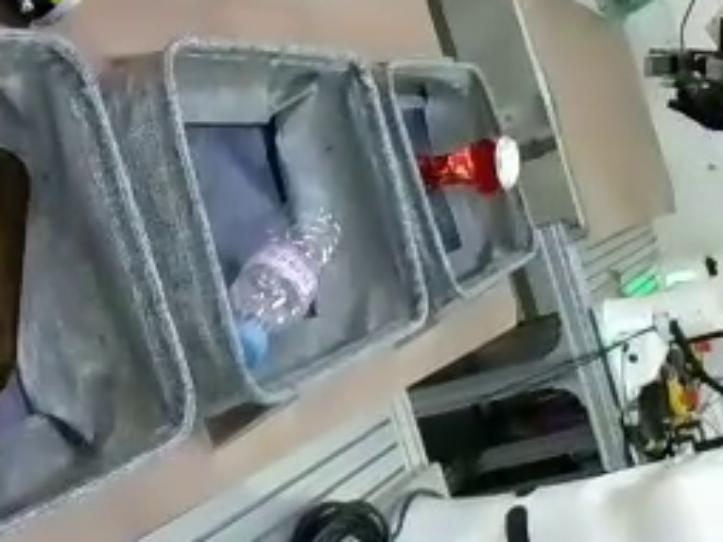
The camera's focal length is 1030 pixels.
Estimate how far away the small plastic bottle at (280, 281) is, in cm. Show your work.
Actual size: about 5.1 cm
Opposite edges: (253, 256), (307, 306)
Apparent size = sqrt((307 - 253)^2 + (306 - 256)^2) = 74 px
Depth = focal length * actual size / apparent size = 1030 * 5.1 / 74 = 71.0 cm
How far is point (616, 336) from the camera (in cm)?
209.9
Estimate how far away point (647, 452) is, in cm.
214.2
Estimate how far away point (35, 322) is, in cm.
54.7
